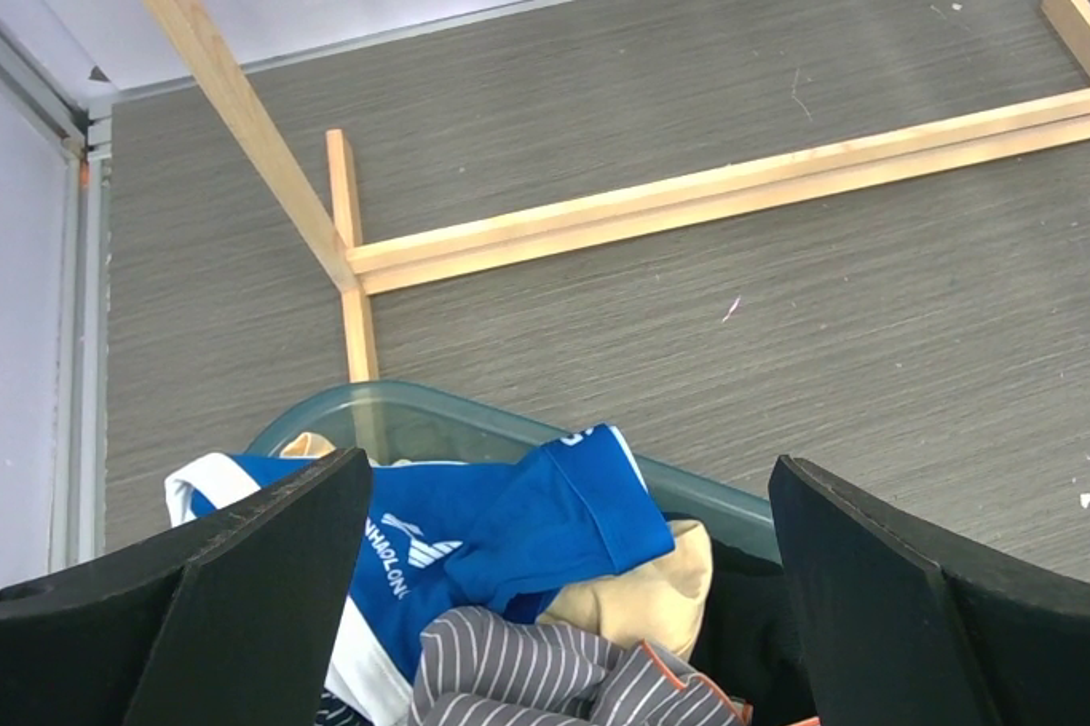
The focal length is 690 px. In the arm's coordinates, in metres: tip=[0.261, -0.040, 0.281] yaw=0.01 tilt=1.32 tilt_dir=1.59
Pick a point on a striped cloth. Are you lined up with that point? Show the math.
Striped cloth: pixel (533, 694)
Where the gripper would land if lowered vertically: (586, 593)
Offset right in the picture ~ -0.019 m
Offset up in the picture ~ -0.042 m
Picture right, in the arm's axes = (cos(yaw), sin(yaw)) = (cos(0.01), sin(0.01)) = (1.000, 0.010)
Picture up, in the arm's axes = (-sin(yaw), cos(yaw)) = (-0.010, 1.000)
Move = offset right * picture right + offset up * picture up = -0.019 * (1.000, 0.010) + (-0.042) * (-0.010, 1.000) = (-0.019, -0.042) m
New position = tip + move = (0.261, -0.040) + (-0.019, -0.042) = (0.242, -0.082) m
Distance to move = sqrt((-0.019)**2 + (-0.042)**2) = 0.046 m
Lined up (within 0.02 m)? 0.046 >= 0.02, so no
